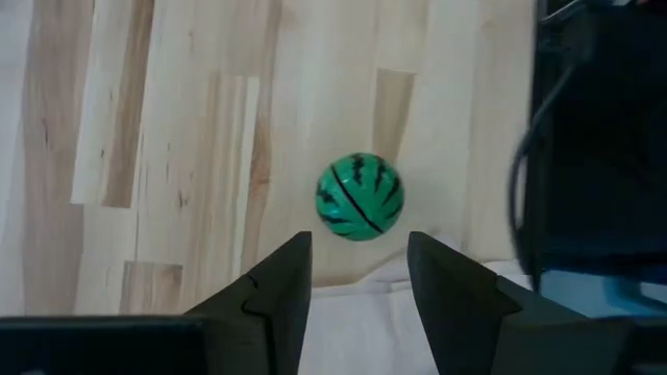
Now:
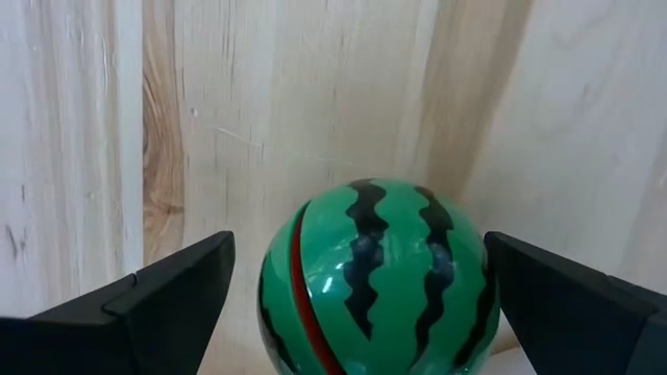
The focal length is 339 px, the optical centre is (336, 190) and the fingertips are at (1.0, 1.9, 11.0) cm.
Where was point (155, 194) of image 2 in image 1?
[255, 174]
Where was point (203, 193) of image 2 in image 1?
[278, 172]
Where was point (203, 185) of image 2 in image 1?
[278, 168]
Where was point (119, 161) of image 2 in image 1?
[240, 159]
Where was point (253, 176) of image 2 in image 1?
[301, 163]
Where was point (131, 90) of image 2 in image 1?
[249, 125]
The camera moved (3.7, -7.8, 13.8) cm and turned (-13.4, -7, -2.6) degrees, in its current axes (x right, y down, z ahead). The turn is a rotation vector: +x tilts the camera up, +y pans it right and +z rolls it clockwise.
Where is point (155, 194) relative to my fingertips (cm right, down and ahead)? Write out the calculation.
Match in image 1: (255, 174)
Lens distortion: small
Corrected for the turn = (255, 174) rotated by (13.4, 7, 2.6) degrees = (298, 90)
Shift in x = 298 - 155 = 143 px
Pixels from centre = 298 - 336 = -38 px
Depth = (focal length × move right - pixels from centre × move ahead) / shift = (339 × 3.7 - (-38) × 13.8) / 143 = (1254.3 - (-524.4)) / 143 = 1778.7 / 143 = 12.4 cm
Right of the camera = (x - centre x) × depth / focal length = (155 - 336) × 12.4 / 339 = -6.6 cm
Down from the camera = (y - centre y) × depth / focal length = (194 - 190) × 12.4 / 339 = 0.1 cm
From the fingertips = (right, down, depth) - fingertips = (-6.6, 0.1, 12.4) - (1.0, 1.9, 11.0) = (-7.6, -1.8, 1.4) cm
Between the fingers? no
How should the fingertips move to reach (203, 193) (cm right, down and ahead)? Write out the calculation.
Match in image 1: (278, 172)
Lens distortion: small
Corrected for the turn = (278, 172) rotated by (13.4, 7, 2.6) degrees = (321, 89)
Shift in x = 321 - 203 = 118 px
Pixels from centre = 321 - 336 = -15 px
Depth = (focal length × move right - pixels from centre × move ahead) / shift = (339 × 3.7 - (-15) × 13.8) / 118 = (1254.3 - (-207)) / 118 = 1461.3 / 118 = 12.4 cm
Right of the camera = (x - centre x) × depth / focal length = (203 - 336) × 12.4 / 339 = -4.9 cm
Down from the camera = (y - centre y) × depth / focal length = (193 - 190) × 12.4 / 339 = 0.1 cm
From the fingertips = (right, down, depth) - fingertips = (-4.9, 0.1, 12.4) - (1.0, 1.9, 11.0) = (-5.9, -1.8, 1.4) cm
Between the fingers? no
